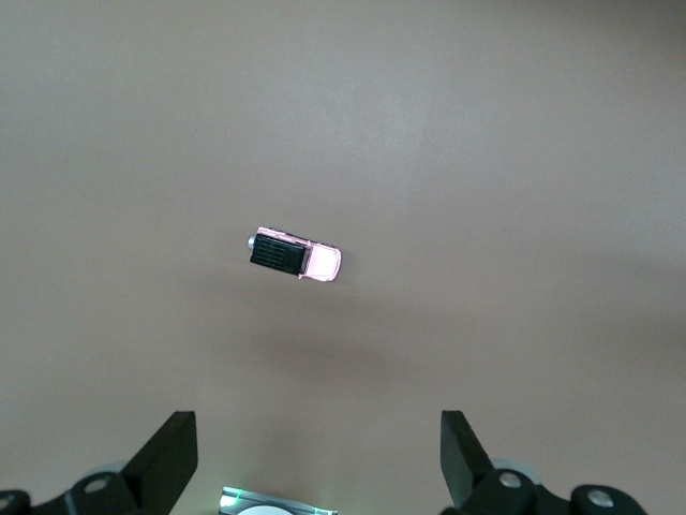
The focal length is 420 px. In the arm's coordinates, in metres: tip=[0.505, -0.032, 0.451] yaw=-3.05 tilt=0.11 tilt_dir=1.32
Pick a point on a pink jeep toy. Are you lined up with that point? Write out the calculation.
Pink jeep toy: pixel (297, 255)
Where the gripper would land: (351, 244)
Gap right in the picture ≈ -0.072 m
Gap up in the picture ≈ -0.008 m
Picture right, in the arm's axes = (cos(yaw), sin(yaw)) = (cos(-3.05), sin(-3.05)) = (-0.996, -0.091)
Picture up, in the arm's axes = (-sin(yaw), cos(yaw)) = (0.091, -0.996)
Move = gap right × picture right + gap up × picture up = -0.072 × (-0.996, -0.091) + (-0.008) × (0.091, -0.996) = (0.071, 0.015) m
New position = tip + move = (0.505, -0.032) + (0.071, 0.015) = (0.576, -0.017) m
Length of the move = √(0.071² + 0.015²) = 0.073 m
Lined up (within 0.02 m)? 0.073 ≥ 0.02, so no
